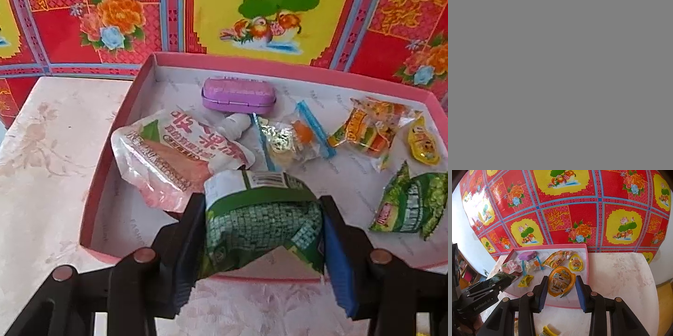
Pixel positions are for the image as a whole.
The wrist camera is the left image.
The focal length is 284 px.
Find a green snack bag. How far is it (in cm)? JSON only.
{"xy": [260, 220], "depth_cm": 9.3}
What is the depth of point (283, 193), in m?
0.103
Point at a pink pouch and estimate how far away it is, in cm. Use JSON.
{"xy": [174, 159], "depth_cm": 15.7}
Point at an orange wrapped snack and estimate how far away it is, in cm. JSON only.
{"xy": [369, 127], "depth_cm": 22.1}
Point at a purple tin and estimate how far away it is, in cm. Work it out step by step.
Pixel: (237, 93)
Edge pixels: (201, 94), (275, 100)
Apparent size = sqrt((275 - 201)**2 + (100 - 94)**2) = 74 px
Physical size ~ 5.6 cm
Depth = focal length * physical size / apparent size = 284 * 5.6 / 74 = 21.5 cm
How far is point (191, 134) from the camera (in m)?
0.180
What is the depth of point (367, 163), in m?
0.224
